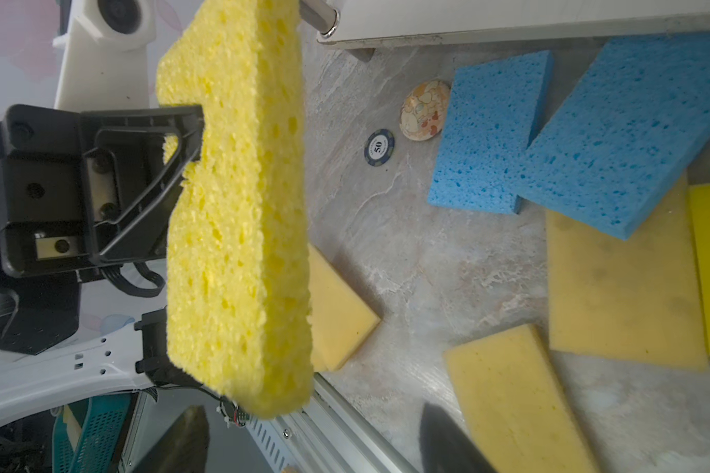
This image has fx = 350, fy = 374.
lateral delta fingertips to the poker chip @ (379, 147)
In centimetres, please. It's 7.8 cm right.
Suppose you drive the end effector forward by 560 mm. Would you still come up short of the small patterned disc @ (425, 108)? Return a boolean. False
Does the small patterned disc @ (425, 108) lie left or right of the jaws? Right, as far as I can tell.
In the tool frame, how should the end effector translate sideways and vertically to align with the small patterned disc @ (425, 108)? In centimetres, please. It's 11.6 cm right and 3.0 cm up in the gripper's frame.
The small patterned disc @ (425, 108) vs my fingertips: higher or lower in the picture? In the picture, the small patterned disc @ (425, 108) appears higher than the fingertips.
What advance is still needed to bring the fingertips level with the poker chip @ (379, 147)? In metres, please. Approximately 0.323 m.
